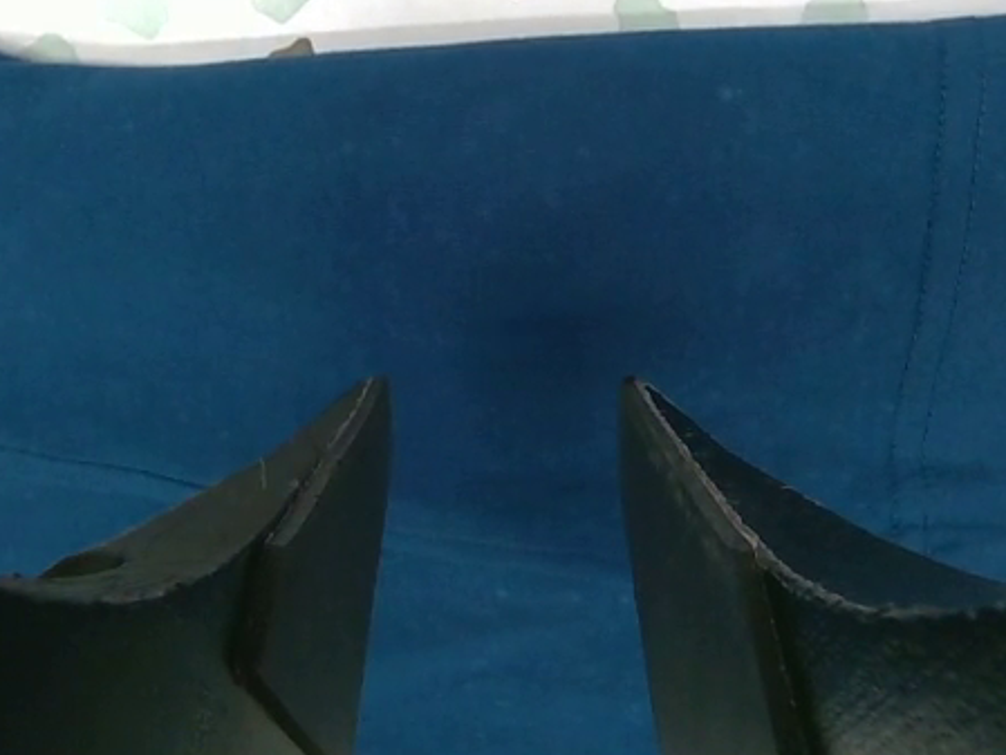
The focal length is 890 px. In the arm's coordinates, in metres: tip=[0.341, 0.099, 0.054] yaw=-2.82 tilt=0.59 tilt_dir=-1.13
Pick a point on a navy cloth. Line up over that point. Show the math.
Navy cloth: pixel (70, 287)
Where the gripper would land: (514, 341)
Offset right in the image ≈ -0.089 m
Offset up in the image ≈ 0.011 m
Image right, in the arm's axes = (cos(yaw), sin(yaw)) = (cos(-2.82), sin(-2.82)) = (-0.949, -0.316)
Image up, in the arm's axes = (-sin(yaw), cos(yaw)) = (0.316, -0.949)
Move = offset right × image right + offset up × image up = -0.089 × (-0.949, -0.316) + 0.011 × (0.316, -0.949) = (0.088, 0.018) m
Target = tip + move = (0.341, 0.099) + (0.088, 0.018) = (0.429, 0.117) m
Distance to move = √(0.088² + 0.018²) = 0.090 m
Lined up before the move (within 0.02 m)? 0.090 ≥ 0.02, so no
